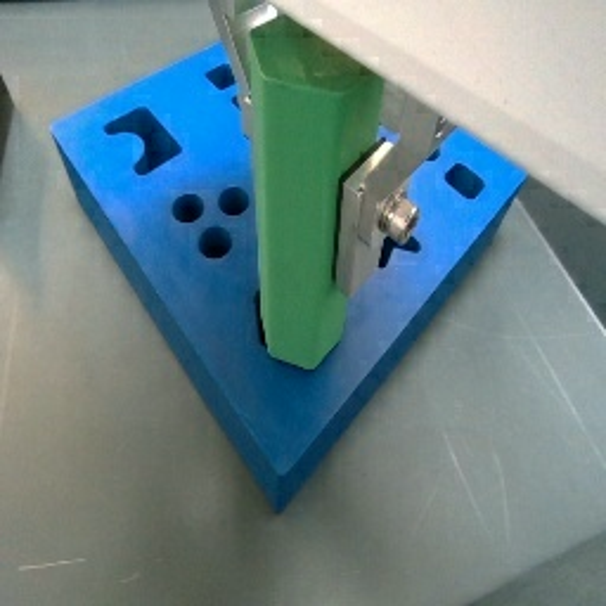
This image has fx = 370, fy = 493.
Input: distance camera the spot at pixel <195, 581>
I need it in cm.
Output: It's 17.2 centimeters away.
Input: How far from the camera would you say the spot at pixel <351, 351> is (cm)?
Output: Roughly 17.7 centimeters.
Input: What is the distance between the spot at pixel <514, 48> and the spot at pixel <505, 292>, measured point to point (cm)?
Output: Looks like 23.4 centimeters.
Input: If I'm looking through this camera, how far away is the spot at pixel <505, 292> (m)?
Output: Depth: 0.264 meters.
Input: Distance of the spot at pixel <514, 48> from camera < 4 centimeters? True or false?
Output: False.
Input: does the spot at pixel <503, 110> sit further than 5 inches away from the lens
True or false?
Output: False.
